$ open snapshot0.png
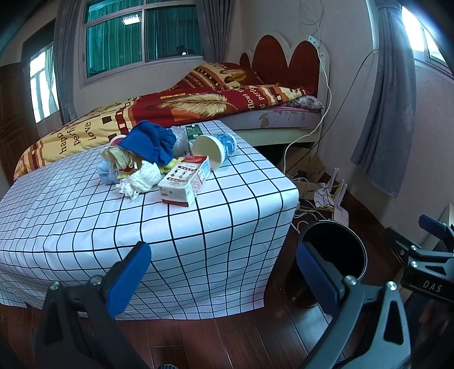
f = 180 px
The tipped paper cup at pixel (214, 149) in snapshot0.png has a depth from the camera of 32.1 cm.
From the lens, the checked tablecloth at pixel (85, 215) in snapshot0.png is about 25.2 cm away.
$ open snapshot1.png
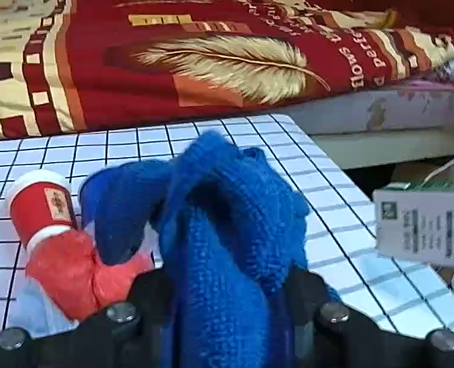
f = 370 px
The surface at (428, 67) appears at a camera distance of 74.4 cm.
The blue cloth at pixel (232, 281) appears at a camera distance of 8.6 cm.
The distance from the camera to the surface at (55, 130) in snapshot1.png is 53.4 cm.
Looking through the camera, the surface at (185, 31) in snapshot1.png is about 70.0 cm away.
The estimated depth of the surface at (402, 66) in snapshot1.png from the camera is 71.7 cm.
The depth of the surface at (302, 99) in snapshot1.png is 66.2 cm.
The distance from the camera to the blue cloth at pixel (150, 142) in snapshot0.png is 32.0 cm.
